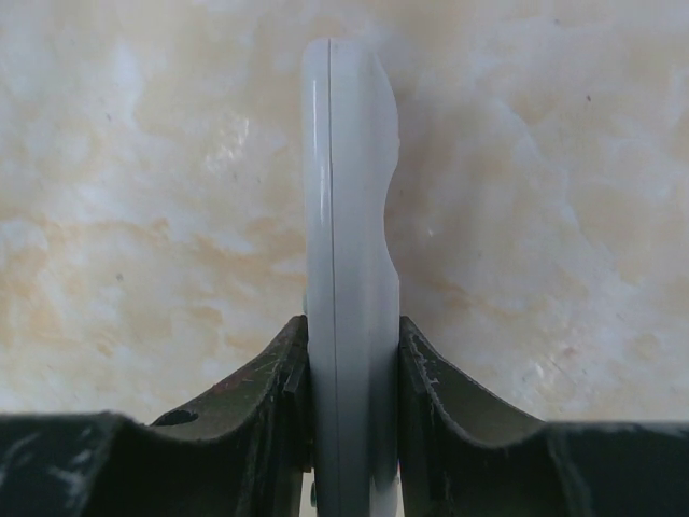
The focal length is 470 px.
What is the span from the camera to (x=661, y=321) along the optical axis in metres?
0.14

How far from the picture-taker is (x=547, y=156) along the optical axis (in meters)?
0.14

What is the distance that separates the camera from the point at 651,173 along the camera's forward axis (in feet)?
0.44

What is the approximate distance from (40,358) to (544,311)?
188 millimetres

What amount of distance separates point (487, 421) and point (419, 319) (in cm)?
8.3

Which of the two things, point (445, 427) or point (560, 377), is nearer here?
point (445, 427)

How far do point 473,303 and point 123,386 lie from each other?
134 mm

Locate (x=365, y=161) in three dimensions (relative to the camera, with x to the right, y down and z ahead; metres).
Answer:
(0.004, -0.020, 0.095)

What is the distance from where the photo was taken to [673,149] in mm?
131

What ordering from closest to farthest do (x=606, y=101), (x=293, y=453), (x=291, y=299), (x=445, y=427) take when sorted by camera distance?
(x=445, y=427) → (x=293, y=453) → (x=606, y=101) → (x=291, y=299)

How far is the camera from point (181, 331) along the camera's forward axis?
6.76 inches

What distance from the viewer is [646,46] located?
0.13 meters

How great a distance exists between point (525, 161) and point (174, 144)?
0.12 metres

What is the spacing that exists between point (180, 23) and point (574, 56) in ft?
0.41

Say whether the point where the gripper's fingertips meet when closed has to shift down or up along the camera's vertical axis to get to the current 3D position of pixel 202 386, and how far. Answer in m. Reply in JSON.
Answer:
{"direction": "down", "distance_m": 0.025}

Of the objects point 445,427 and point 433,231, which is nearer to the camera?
point 445,427

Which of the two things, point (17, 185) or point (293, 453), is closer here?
point (293, 453)

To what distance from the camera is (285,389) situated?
8.9cm

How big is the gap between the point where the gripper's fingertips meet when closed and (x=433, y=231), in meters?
0.04

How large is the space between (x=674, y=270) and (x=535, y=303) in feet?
0.14

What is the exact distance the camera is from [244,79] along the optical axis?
0.15 meters

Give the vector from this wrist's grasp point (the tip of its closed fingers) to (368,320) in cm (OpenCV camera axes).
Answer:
(0.2, -0.8, -5.0)

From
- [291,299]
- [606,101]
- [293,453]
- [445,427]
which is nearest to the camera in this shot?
[445,427]

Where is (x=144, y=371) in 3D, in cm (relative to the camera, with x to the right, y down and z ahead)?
(-7.5, 4.2, 17.7)

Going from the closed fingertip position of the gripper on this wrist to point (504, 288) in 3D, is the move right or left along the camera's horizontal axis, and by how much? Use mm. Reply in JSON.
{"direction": "right", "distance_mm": 48}

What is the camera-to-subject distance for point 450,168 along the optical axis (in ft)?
0.47

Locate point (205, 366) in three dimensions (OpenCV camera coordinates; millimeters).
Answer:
(-51, 39, 171)
